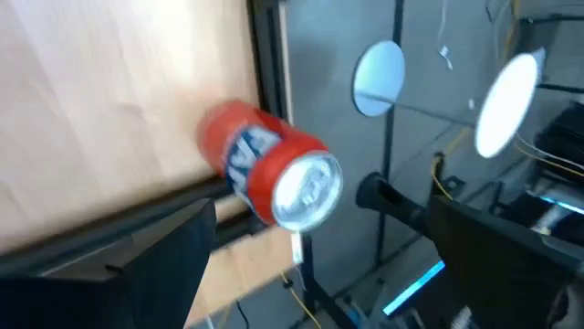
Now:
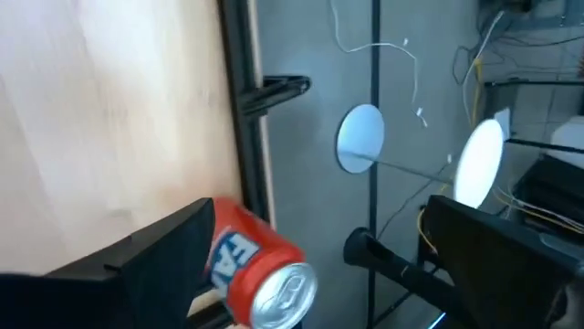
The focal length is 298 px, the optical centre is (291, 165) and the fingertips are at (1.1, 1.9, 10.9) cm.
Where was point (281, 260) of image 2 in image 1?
[303, 148]
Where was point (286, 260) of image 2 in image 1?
[308, 147]
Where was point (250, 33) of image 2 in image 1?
out of view
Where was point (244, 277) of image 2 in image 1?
[263, 166]
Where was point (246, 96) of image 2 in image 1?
out of view
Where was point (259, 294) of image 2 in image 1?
[281, 182]
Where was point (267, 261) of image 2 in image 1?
[289, 149]
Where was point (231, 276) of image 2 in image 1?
[249, 167]
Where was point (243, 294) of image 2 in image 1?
[263, 183]
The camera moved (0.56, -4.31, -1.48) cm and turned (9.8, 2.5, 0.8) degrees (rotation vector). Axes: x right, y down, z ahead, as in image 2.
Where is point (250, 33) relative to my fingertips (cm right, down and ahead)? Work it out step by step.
Match in image 1: out of view, so can't triangulate
Depth by eye ≈ 26.8 cm
Right of the camera = (x − centre x) × depth / focal length = (250 − 291) × 26.8 / 298 = -3.7 cm
Down from the camera = (y − centre y) × depth / focal length = (33 − 165) × 26.8 / 298 = -11.9 cm
Offset = (right, down, depth) − fingertips = (-3.7, -11.9, 26.8) − (1.1, 1.9, 10.9) = (-4.8, -13.8, 15.9) cm
Would closing now pinch that exact spot? no
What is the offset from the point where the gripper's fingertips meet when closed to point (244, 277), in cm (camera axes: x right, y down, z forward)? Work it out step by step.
Match in image 1: (263, 166)
Lens distortion: small
Corrected for the turn = (263, 166) rotated by (-9.8, -2.5, -0.8) degrees = (250, 218)
Parallax in y = 218 − 277 = -59 px
Pixels from centre = 218 − 165 = 53 px
Depth = (focal length × move down − pixels from centre × move ahead) / parallax = (298 × (-4.31) − 53 × (-1.48)) / (-59) = (-1284.38 − (-78.44)) / (-59) = -1205.94 / (-59) = 20.4 cm
Right of the camera = (x − centre x) × depth / focal length = (244 − 291) × 20.4 / 298 = -3.2 cm
Down from the camera = (y − centre y) × depth / focal length = (277 − 165) × 20.4 / 298 = 7.7 cm
Offset = (right, down, depth) − fingertips = (-3.2, 7.7, 20.4) − (1.1, 1.9, 10.9) = (-4.3, 5.8, 9.5) cm
Would closing now pinch that exact spot? no
